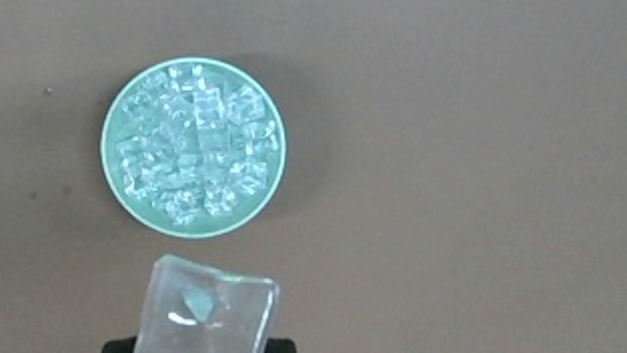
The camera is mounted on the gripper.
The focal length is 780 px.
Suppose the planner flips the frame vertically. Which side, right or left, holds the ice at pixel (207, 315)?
left
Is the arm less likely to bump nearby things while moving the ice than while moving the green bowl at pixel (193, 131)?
yes
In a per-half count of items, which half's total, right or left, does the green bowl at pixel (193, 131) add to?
left
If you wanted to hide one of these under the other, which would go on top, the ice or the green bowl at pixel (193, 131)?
the green bowl
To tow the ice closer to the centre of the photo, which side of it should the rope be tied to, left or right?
right
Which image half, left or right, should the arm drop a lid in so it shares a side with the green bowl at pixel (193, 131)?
left
